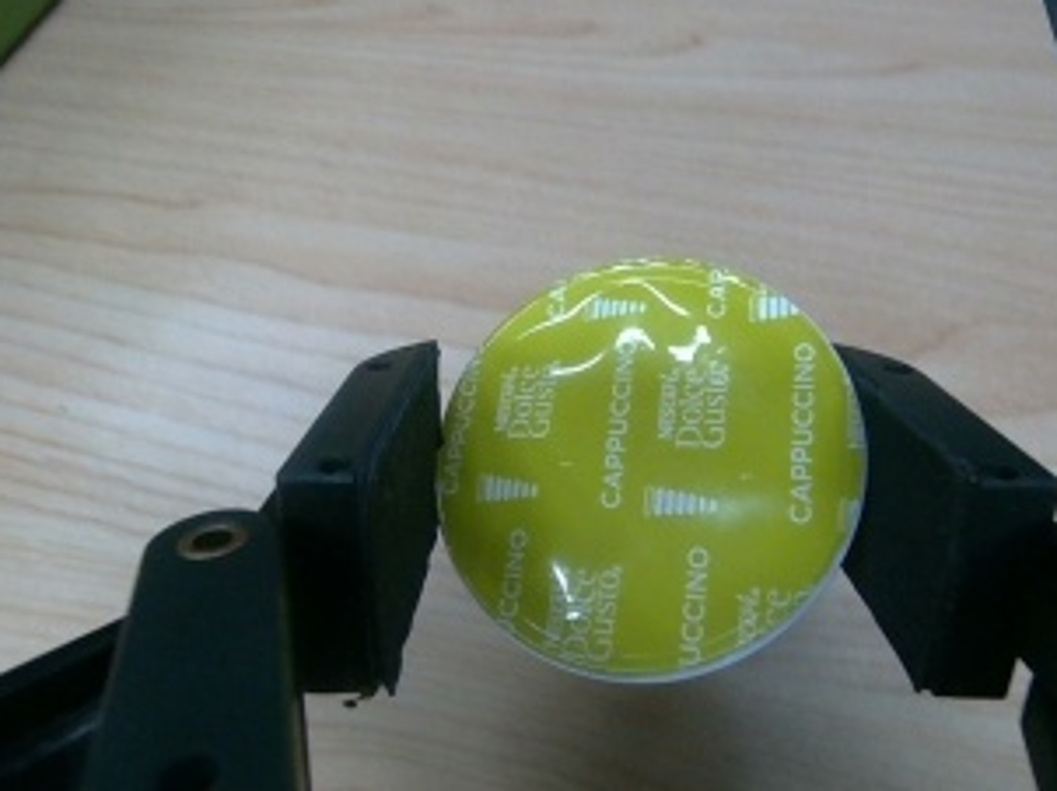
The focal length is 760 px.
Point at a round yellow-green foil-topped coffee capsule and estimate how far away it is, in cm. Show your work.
Position in the image: (652, 453)
Endpoints: (442, 470), (862, 470)
Size in the image = 862 - 442 = 420 px
Physical size ≈ 4.7 cm
Distance = focal length × physical size / size in the image = 760 × 4.7 / 420 = 8.5 cm
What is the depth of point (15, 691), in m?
0.061
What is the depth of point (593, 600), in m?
0.080
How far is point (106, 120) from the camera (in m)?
0.210
